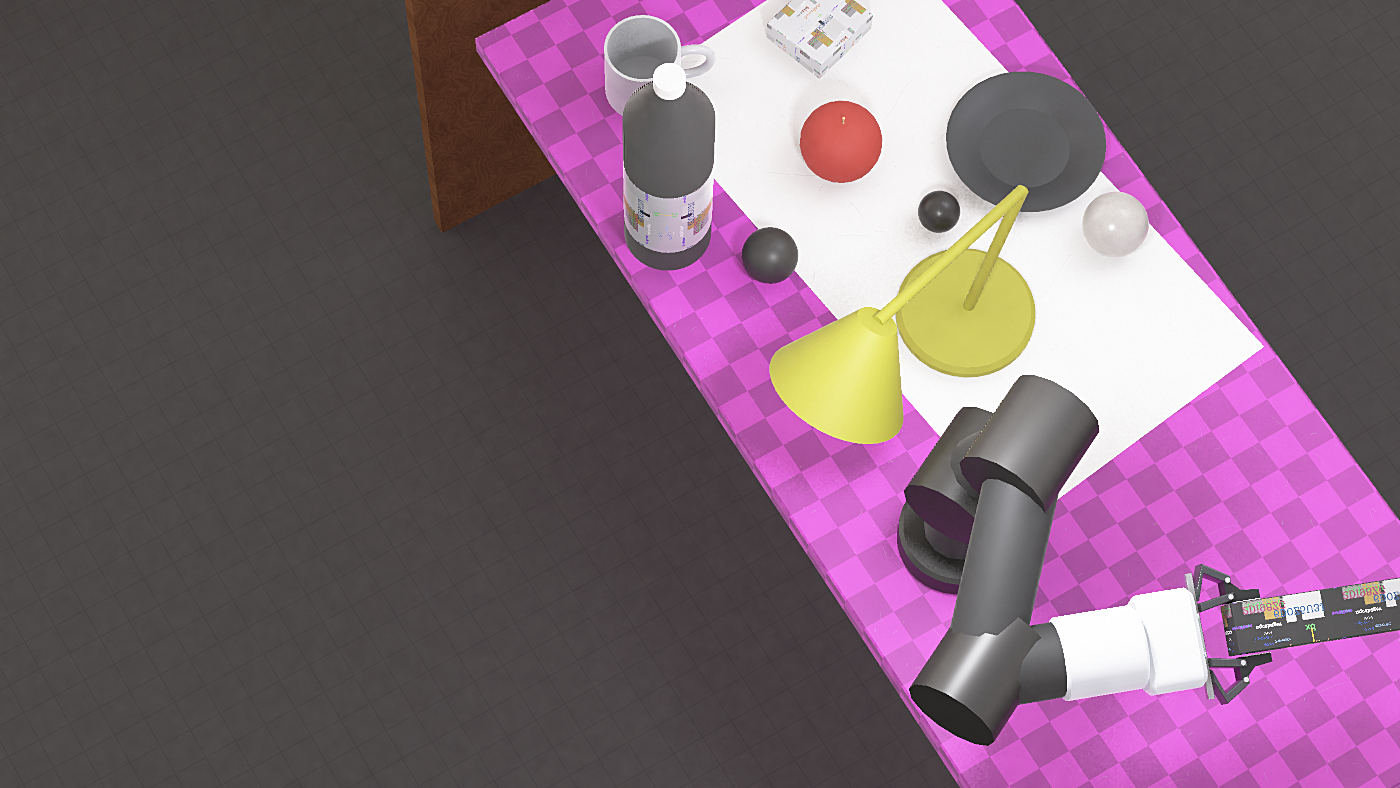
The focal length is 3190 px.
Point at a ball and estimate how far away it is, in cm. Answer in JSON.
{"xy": [770, 255], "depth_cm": 314.7}
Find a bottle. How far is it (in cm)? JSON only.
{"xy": [668, 170], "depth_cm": 300.6}
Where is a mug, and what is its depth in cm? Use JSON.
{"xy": [643, 55], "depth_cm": 329.5}
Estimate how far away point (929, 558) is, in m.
3.04
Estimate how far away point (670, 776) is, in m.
3.67
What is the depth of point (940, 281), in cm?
317.8
